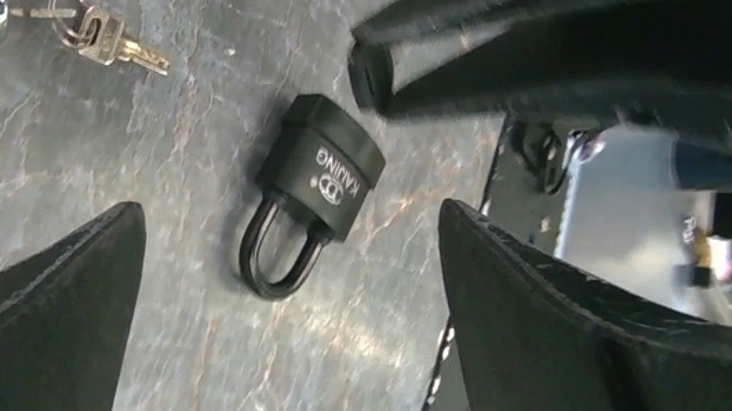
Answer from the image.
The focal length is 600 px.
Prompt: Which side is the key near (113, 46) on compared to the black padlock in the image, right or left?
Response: Left

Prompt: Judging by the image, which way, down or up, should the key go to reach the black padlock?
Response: Down

